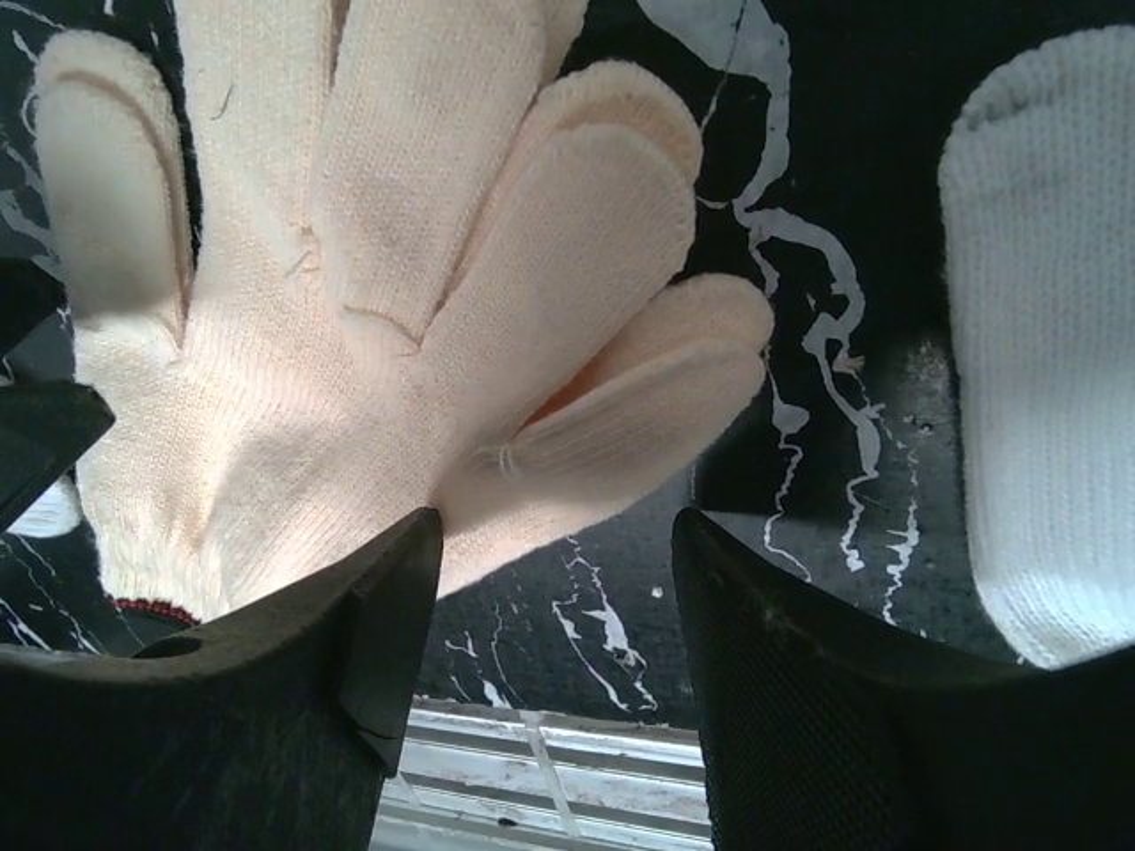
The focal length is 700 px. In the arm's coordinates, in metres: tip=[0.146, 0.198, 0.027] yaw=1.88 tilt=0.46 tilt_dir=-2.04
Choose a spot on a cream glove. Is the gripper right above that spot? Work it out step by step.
Cream glove: pixel (422, 314)
Spot straight below the gripper: (557, 524)
Offset right in the image ≈ -0.027 m
Offset up in the image ≈ 0.044 m
Image right, in the arm's axes = (cos(yaw), sin(yaw)) = (cos(1.88), sin(1.88)) = (-0.304, 0.953)
Image up, in the arm's axes = (-sin(yaw), cos(yaw)) = (-0.953, -0.304)
Move = offset right · image right + offset up · image up = -0.027 · (-0.304, 0.953) + 0.044 · (-0.953, -0.304) = (-0.034, -0.039) m
New position = tip + move = (0.146, 0.198) + (-0.034, -0.039) = (0.112, 0.159) m
Length of the move = √((-0.034)² + (-0.039)²) = 0.052 m
Lined up (within 0.02 m)? 0.052 ≥ 0.02, so no
